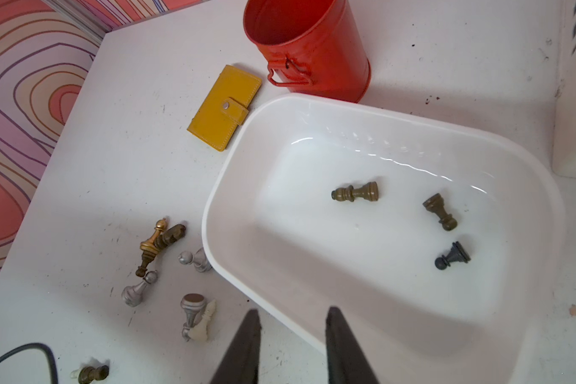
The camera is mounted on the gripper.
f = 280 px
Is my end effector aligned on the red cylindrical metal cup at [298, 17] inside 5 centimetres? -> no
Approach-axis distance from fingertips to the black pawn at [456, 255], please. Use a full sentence. -> In the gripper's forward direction, the gap from the tips to the black pawn at [456, 255] measures 10.6 centimetres.
The gripper must shift which way to line up with the black pawn at [456, 255], left or right? Use a full sentence. -> Horizontally, the black pawn at [456, 255] is offset from the gripper to the right.
